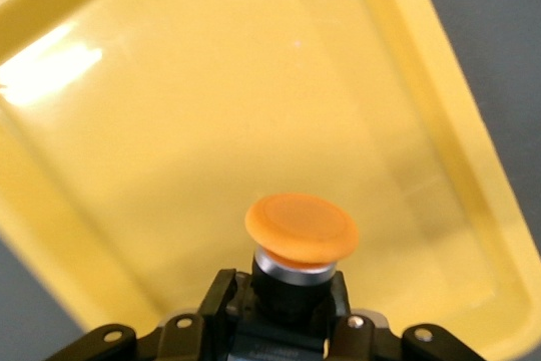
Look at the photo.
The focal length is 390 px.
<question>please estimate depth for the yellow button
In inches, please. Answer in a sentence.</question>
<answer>I'd say 5.0 inches.</answer>
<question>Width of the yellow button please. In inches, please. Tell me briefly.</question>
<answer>Best guess: 1.5 inches.</answer>
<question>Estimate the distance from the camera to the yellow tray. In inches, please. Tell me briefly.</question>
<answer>Estimated at 8.6 inches.</answer>
